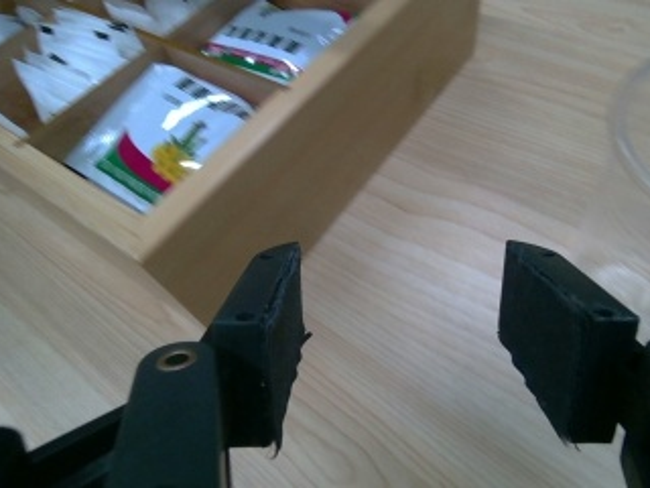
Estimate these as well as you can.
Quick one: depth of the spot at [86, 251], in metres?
0.235 metres, roughly.

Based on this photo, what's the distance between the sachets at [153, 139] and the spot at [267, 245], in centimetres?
Roughly 5.8 centimetres.

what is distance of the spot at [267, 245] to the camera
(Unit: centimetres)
I'd estimate 17.8 centimetres.

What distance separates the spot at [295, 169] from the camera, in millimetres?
I'd estimate 172 millimetres.

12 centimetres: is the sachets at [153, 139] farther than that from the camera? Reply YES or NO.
YES

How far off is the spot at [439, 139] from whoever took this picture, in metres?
Around 0.236 metres.

